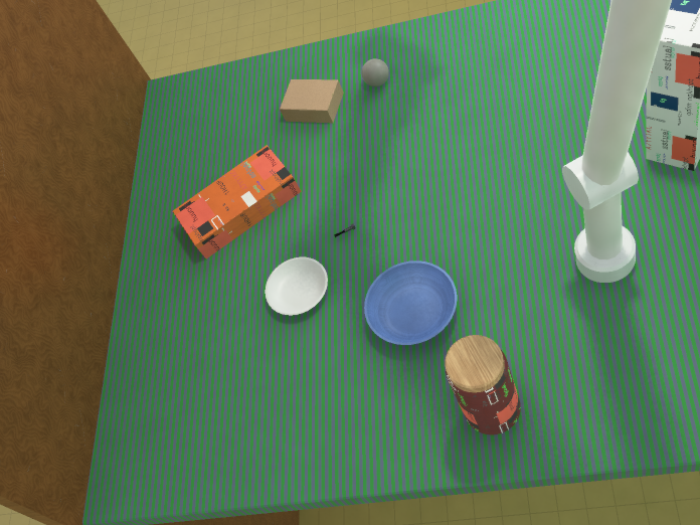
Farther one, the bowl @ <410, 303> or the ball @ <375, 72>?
the ball

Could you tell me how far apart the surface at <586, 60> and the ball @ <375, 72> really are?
approx. 31 cm

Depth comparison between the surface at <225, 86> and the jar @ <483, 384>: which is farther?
the surface at <225, 86>

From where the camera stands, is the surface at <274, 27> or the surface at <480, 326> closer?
the surface at <480, 326>

